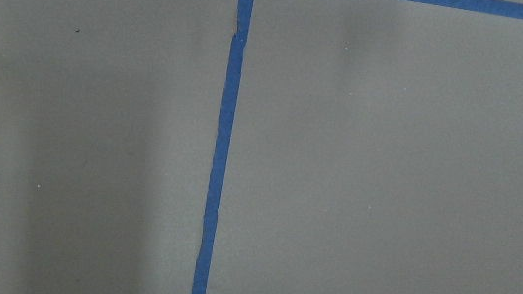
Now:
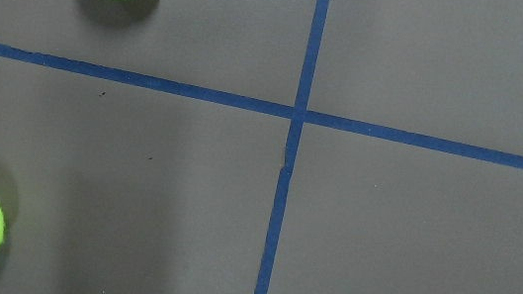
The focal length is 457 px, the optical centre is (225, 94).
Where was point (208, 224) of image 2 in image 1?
[151, 104]
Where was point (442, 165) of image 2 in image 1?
[426, 20]
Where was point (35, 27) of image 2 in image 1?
out of view
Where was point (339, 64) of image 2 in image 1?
out of view
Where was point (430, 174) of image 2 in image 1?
[412, 32]
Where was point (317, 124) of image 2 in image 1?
out of view
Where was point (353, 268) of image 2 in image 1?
[322, 145]
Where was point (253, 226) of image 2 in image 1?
[204, 103]
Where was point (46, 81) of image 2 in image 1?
out of view
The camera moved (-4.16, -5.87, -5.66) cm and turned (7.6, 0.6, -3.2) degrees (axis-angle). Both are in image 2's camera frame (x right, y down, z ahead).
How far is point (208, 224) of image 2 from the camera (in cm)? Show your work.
In image 1: (151, 104)
Lens distortion: small
Corrected for the turn = (151, 104) rotated by (-7.6, -0.6, 3.2) degrees = (143, 161)
Disparity in x = 143 − 208 = -65 px
Pixels from centre = 143 − 225 = -82 px
Depth = (focal length × move right − pixels from centre × move ahead) ÷ disparity = (457 × (-4.16) − (-82) × (-5.66)) ÷ (-65) = (-1901.12 − 464.12) ÷ (-65) = -2365.24 ÷ (-65) = 36.4 cm
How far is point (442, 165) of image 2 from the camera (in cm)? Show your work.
In image 1: (426, 20)
Lens distortion: small
Corrected for the turn = (426, 20) rotated by (-7.6, -0.6, 3.2) degrees = (420, 92)
Disparity in y = 92 − 165 = -73 px
Pixels from centre = 92 − 94 = -2 px
Depth = (focal length × move down − pixels from centre × move ahead) ÷ disparity = (457 × (-5.87) − (-2) × (-5.66)) ÷ (-73) = (-2682.59 − 11.32) ÷ (-73) = -2693.91 ÷ (-73) = 36.9 cm
